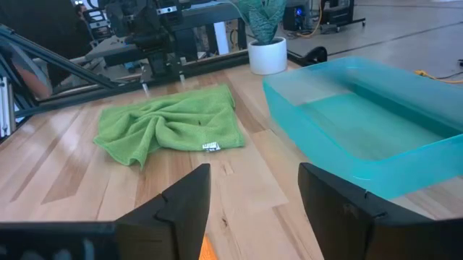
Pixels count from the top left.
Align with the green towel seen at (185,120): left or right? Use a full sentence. The lateral correction needed for the green towel seen at (185,120) is to the left.
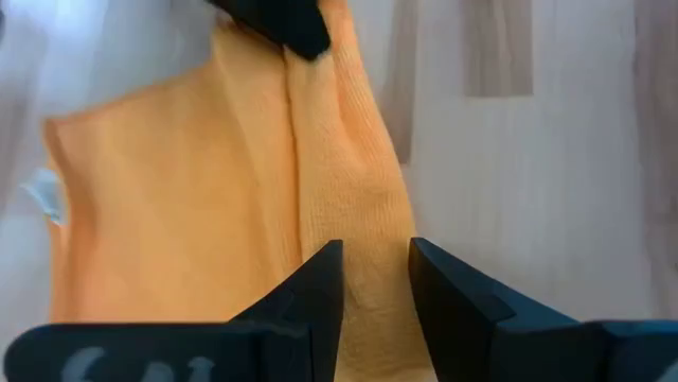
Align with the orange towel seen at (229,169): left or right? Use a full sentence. The lateral correction needed for the orange towel seen at (229,169) is to the left.
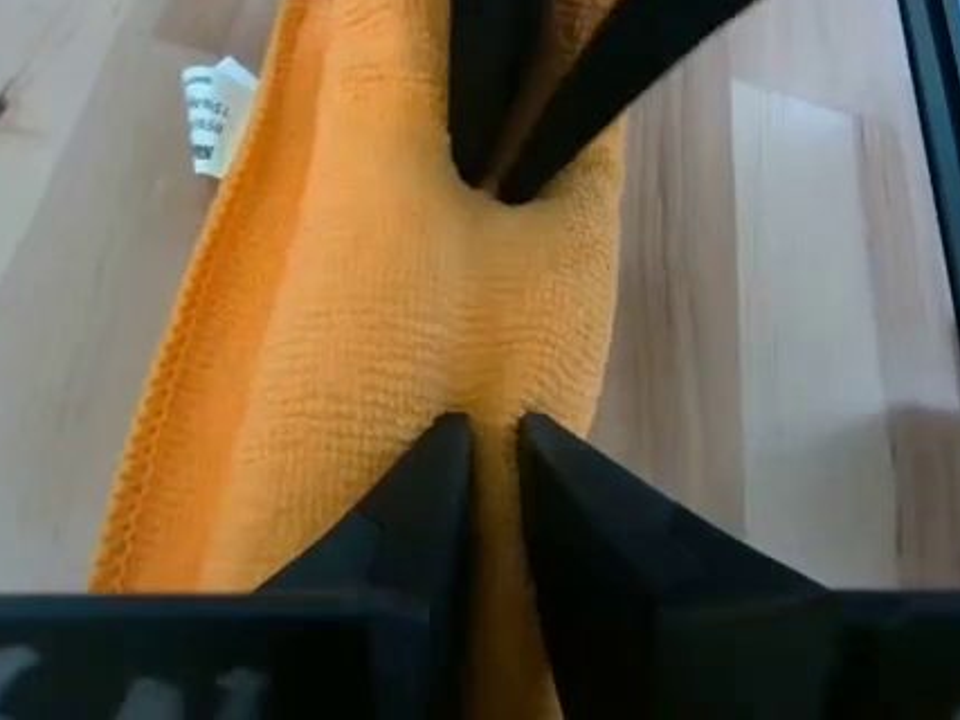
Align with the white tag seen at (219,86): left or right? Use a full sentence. The lateral correction needed for the white tag seen at (219,86) is to the left.
